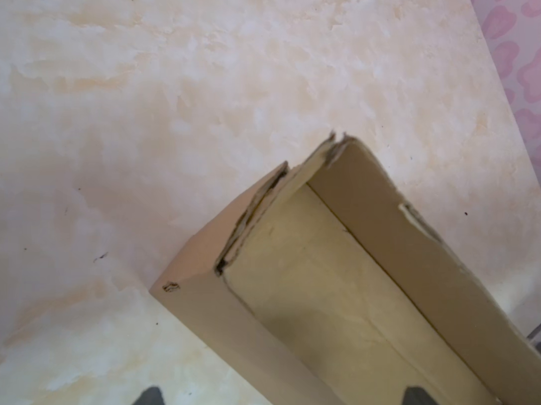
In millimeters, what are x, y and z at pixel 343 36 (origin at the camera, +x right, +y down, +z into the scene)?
(90, -191, 417)

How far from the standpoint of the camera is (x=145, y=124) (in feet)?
0.889

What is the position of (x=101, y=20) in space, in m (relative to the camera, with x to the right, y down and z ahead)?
(-0.134, -0.135, 0.277)

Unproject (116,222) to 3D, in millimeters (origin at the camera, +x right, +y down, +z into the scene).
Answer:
(-109, 14, 242)

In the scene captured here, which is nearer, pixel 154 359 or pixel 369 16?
pixel 154 359

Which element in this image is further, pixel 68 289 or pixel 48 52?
pixel 48 52

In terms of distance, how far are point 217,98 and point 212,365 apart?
211 mm

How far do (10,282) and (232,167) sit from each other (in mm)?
170

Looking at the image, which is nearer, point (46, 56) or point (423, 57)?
point (46, 56)

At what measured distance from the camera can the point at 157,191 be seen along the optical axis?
0.261m

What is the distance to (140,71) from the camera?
0.281m

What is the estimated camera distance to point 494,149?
1.722ft

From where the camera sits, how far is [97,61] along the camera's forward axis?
267 millimetres

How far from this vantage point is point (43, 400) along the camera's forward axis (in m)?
0.197

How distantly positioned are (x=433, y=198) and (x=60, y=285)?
0.401 meters

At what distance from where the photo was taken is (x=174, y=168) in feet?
0.893

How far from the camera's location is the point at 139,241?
0.245 meters

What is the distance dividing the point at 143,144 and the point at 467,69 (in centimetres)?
53.3

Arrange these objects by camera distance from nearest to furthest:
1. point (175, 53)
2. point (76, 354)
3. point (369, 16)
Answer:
point (76, 354), point (175, 53), point (369, 16)

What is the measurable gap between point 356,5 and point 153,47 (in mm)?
289

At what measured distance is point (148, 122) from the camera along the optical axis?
27.2 centimetres

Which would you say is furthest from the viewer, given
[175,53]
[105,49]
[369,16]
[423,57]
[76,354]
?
[423,57]
